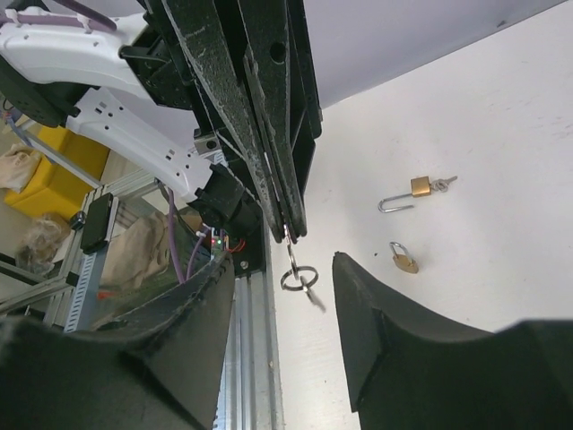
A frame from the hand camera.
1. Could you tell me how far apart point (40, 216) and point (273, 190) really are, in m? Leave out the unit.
2.896
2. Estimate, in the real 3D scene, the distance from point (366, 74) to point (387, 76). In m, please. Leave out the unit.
0.059
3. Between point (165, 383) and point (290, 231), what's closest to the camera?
point (165, 383)
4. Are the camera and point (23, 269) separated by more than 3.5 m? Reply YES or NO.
NO
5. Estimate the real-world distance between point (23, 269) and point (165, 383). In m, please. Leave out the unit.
2.848
